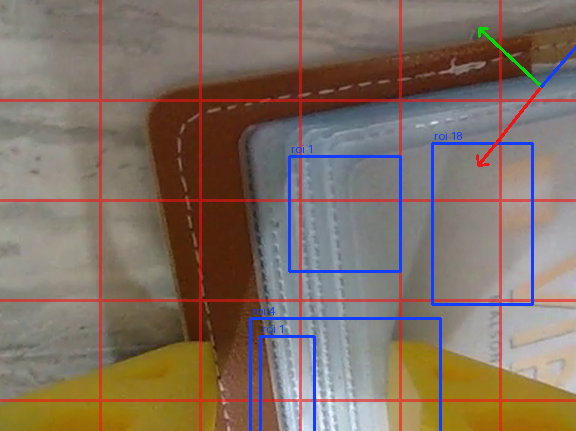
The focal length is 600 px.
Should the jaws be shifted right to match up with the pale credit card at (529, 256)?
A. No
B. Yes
B
